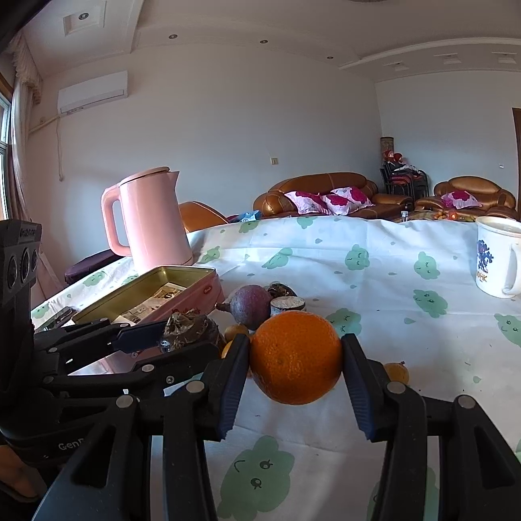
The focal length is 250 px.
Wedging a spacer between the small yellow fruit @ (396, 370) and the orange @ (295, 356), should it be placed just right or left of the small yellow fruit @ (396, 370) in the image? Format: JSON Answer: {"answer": "left"}
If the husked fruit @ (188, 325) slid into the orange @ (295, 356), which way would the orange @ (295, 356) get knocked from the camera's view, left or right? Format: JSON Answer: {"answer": "right"}
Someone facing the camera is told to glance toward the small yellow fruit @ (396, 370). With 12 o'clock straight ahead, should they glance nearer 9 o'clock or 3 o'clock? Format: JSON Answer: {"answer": "9 o'clock"}
